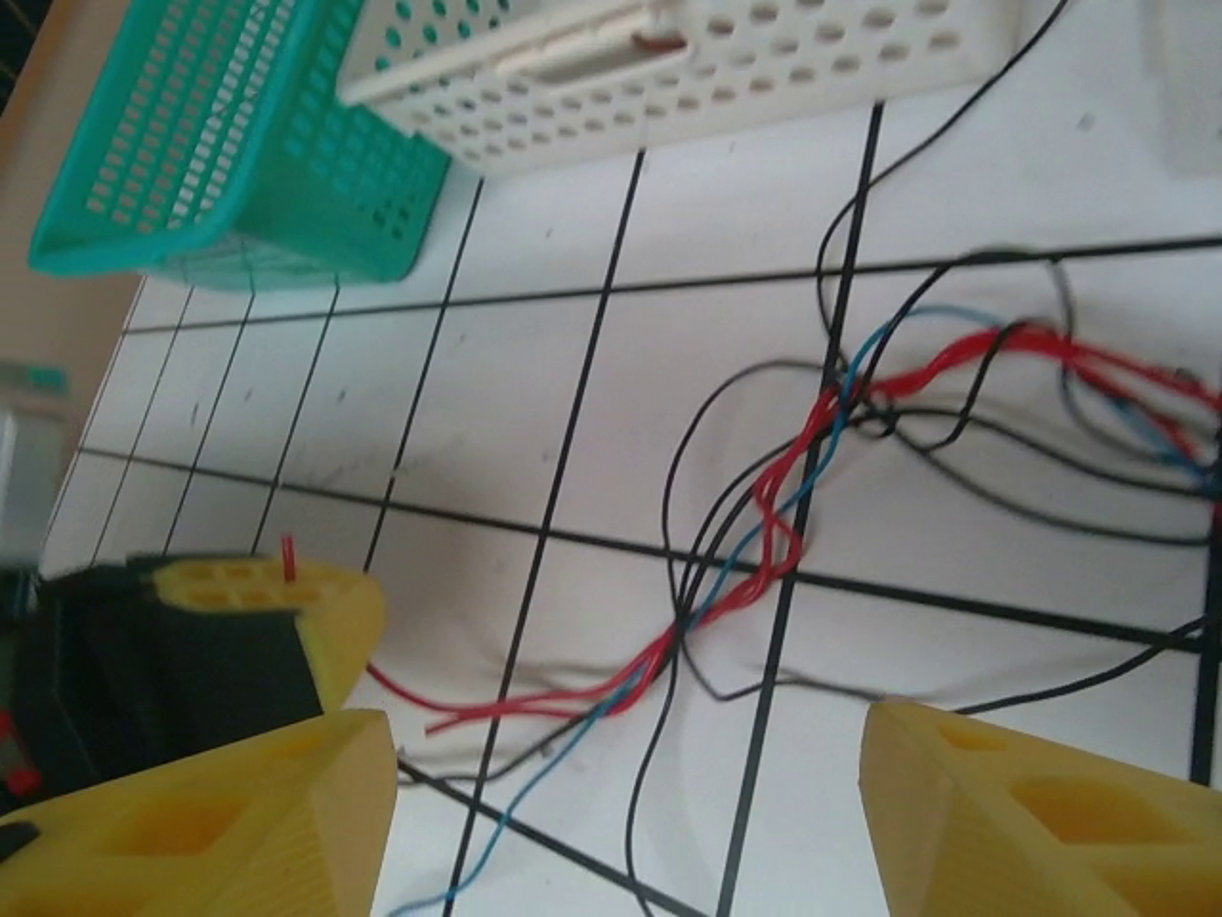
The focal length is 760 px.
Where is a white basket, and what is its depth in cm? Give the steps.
Pixel: (516, 85)
Endpoints: (340, 87), (928, 87)
Size in pixels = 928 − 340 = 588 px
Real size ≈ 22.3 cm
Depth = focal length × real size ÷ size in pixels = 760 × 22.3 ÷ 588 = 28.8 cm
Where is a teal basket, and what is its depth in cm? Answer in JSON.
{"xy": [252, 142], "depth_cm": 28.9}
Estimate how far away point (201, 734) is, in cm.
19.1
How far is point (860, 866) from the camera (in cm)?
19.1
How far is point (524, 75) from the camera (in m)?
0.273
